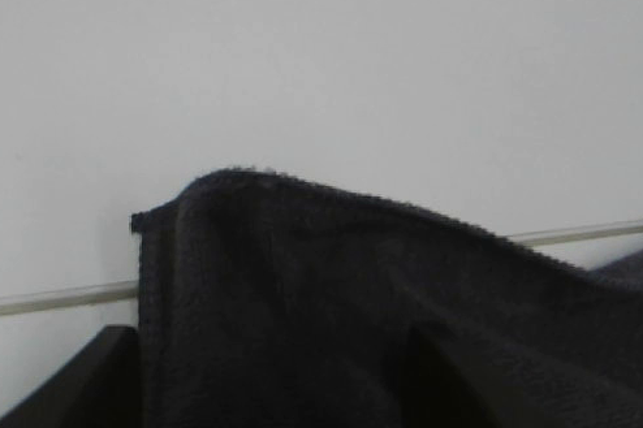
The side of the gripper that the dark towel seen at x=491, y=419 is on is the right.
